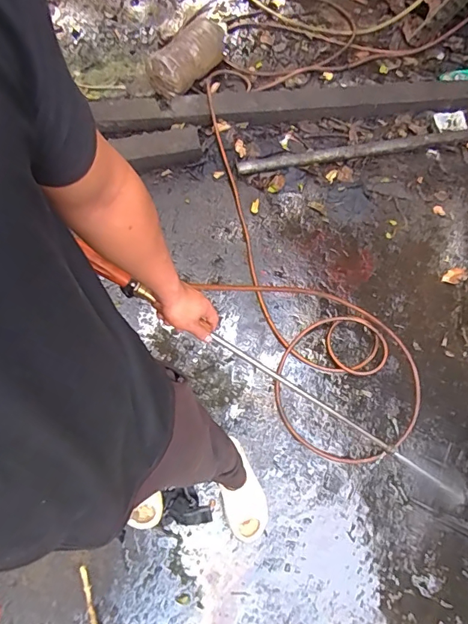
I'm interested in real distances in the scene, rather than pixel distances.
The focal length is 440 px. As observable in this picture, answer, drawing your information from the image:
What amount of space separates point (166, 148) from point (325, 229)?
0.654 meters

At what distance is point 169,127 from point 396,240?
94.1cm

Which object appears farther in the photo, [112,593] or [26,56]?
[112,593]

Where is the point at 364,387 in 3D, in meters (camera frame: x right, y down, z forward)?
(0.419, 0.240, 1.403)

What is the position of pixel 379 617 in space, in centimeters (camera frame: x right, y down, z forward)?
(40.0, 83.7, 119.7)

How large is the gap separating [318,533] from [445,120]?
160.2 cm

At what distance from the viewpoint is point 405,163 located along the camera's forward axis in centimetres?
169.8

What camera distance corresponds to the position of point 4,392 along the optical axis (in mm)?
251

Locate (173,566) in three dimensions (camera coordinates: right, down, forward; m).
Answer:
(-0.167, 0.699, 1.203)

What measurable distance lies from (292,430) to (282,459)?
9.0 cm

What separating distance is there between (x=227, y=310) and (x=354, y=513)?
71.9cm

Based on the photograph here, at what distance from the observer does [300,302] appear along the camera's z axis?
147.3 centimetres

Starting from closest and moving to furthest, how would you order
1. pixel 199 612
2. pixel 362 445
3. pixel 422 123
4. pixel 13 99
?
pixel 13 99 < pixel 199 612 < pixel 362 445 < pixel 422 123

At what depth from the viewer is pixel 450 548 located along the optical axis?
125.6 centimetres

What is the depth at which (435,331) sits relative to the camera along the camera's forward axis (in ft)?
4.839

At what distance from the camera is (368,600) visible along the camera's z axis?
120.7 centimetres

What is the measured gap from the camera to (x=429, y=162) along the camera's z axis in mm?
1706

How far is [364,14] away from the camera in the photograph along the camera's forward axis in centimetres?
200.2

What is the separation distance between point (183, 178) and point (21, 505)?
1459 mm

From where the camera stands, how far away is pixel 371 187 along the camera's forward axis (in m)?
1.657

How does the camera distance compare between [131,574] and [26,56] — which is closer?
[26,56]

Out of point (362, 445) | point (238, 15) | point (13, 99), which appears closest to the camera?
point (13, 99)

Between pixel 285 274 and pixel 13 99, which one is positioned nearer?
pixel 13 99
